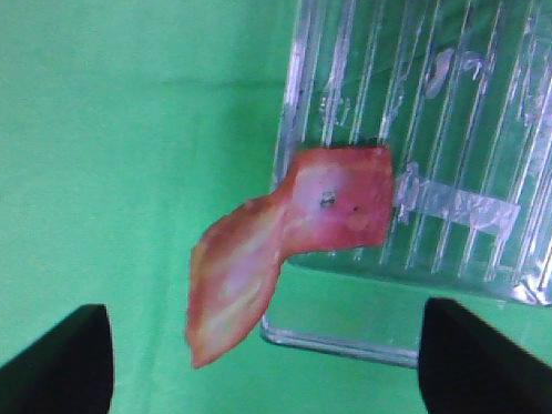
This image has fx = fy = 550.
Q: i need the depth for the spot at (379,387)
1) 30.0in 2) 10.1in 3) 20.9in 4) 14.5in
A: 2)
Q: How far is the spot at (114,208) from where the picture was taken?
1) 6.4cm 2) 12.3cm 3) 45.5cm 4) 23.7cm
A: 4)
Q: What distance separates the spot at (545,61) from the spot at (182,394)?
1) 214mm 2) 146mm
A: 1)
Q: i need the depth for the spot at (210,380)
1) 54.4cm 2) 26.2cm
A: 2)
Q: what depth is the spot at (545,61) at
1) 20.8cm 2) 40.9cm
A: 1)
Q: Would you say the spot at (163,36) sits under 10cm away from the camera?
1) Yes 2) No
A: 2)
